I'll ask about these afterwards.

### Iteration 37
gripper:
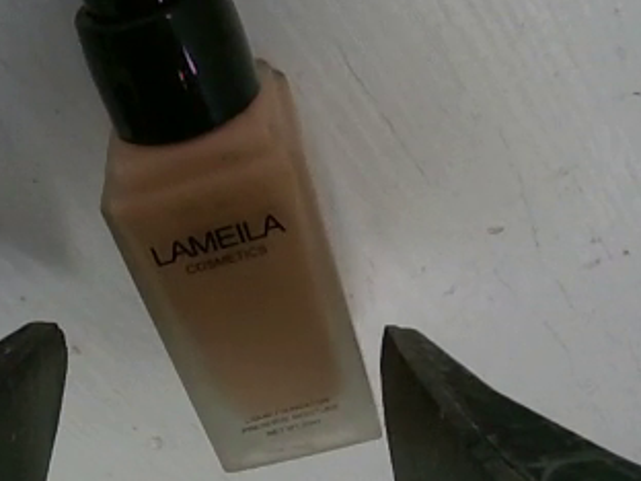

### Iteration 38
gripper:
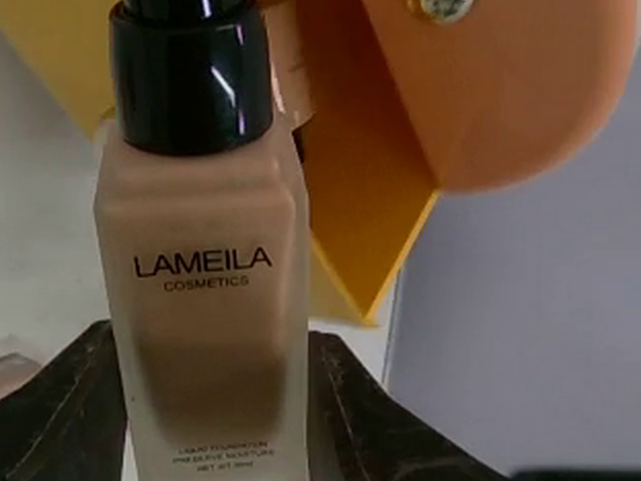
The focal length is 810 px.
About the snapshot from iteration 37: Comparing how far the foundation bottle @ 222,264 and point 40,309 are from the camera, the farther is point 40,309.
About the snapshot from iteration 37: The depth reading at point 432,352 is 13 centimeters.
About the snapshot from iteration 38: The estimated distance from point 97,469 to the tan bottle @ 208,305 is 3 centimeters.
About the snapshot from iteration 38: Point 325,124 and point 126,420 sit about 22 centimeters from each other.
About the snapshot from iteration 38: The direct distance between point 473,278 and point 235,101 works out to 60 centimeters.
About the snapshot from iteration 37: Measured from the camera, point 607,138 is 16 centimeters away.
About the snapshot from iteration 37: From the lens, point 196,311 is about 13 centimeters away.
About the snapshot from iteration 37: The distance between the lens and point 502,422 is 10 centimeters.
